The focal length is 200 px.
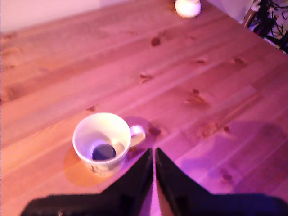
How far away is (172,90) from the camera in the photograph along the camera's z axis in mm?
467

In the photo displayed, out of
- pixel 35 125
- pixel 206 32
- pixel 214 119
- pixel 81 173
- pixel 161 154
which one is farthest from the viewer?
pixel 206 32

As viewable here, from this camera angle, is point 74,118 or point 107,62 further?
point 107,62

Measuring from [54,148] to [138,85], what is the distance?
0.217 meters

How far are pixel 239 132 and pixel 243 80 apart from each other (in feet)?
0.519

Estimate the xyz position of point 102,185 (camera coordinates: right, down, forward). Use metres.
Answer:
(-0.070, 0.124, 0.333)

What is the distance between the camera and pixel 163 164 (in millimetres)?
102

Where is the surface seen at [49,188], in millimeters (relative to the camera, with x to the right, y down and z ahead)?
(-151, 124, 323)

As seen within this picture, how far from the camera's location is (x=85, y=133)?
0.327 meters

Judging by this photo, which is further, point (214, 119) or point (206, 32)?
point (206, 32)

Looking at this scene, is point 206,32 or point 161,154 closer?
point 161,154

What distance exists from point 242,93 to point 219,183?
0.768 ft

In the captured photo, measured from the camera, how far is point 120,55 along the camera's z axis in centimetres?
51.5

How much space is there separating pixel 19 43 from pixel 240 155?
565 mm

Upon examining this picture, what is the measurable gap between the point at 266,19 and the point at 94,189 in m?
1.557

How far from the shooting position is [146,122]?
41.1 centimetres

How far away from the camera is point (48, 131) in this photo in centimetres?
37.7

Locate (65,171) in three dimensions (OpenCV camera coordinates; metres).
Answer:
(-0.133, 0.103, 0.340)

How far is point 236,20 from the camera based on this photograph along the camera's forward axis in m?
0.666

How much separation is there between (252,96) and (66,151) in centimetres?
42.4

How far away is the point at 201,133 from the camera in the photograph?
40.9cm

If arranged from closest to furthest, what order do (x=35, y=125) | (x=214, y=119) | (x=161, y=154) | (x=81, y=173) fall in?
(x=161, y=154)
(x=81, y=173)
(x=35, y=125)
(x=214, y=119)

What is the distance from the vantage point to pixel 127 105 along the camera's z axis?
431 millimetres
